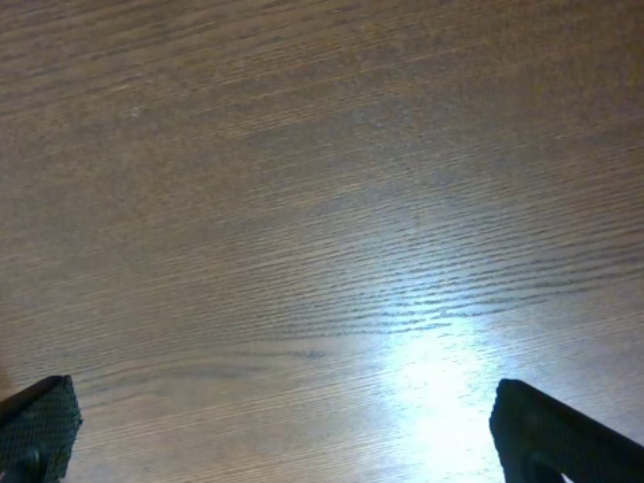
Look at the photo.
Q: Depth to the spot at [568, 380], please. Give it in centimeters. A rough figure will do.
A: Around 29cm
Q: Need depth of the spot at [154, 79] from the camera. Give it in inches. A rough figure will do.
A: Around 8in
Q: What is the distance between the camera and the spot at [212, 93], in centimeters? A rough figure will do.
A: Around 20cm
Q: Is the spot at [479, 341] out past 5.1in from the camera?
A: Yep
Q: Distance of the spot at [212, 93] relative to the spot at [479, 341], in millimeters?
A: Around 206mm
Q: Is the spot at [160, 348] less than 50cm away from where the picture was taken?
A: Yep
